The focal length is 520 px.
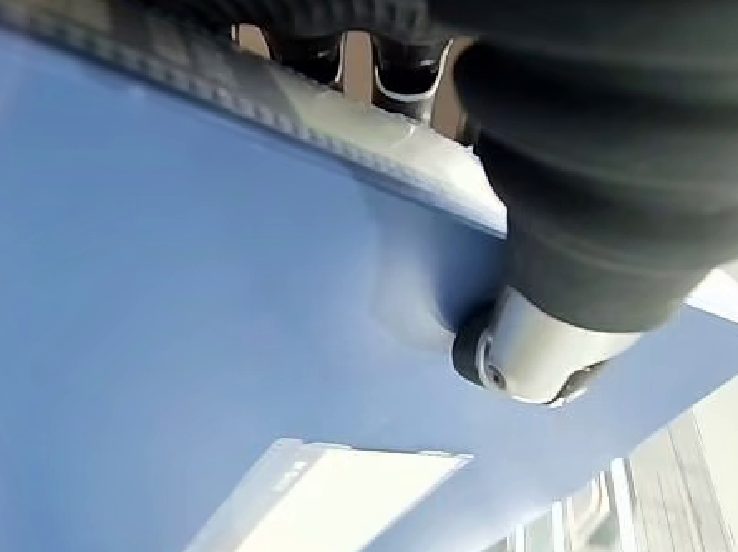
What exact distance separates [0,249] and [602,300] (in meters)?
0.091

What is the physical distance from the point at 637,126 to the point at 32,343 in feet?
0.327

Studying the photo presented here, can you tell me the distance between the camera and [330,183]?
0.086 metres

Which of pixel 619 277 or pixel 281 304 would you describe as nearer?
pixel 619 277

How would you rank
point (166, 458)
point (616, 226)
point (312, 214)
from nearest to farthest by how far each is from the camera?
point (616, 226)
point (312, 214)
point (166, 458)

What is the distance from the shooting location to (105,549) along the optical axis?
0.136 metres

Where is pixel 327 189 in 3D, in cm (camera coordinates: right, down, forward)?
(-0.7, -1.4, 8.6)

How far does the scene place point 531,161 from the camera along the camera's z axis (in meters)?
0.067

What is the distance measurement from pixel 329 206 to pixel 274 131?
1.5 centimetres

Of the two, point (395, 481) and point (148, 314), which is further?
point (395, 481)

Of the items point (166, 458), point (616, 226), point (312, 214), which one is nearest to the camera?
point (616, 226)

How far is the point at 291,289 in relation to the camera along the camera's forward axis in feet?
0.324

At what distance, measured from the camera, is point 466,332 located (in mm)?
115

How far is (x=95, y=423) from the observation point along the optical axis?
0.109 metres

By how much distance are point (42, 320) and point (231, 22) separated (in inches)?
2.34

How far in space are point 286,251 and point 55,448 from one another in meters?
0.071

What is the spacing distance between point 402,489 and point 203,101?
0.122 m

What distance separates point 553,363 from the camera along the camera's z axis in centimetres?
9.1

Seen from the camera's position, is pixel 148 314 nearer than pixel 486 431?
Yes

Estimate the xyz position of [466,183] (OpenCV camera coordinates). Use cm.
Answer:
(1.8, -1.7, 9.9)

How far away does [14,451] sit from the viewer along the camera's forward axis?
10.7 cm

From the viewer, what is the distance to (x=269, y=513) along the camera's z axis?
145 millimetres

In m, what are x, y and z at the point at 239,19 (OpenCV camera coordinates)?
(-0.019, -0.038, 0.080)
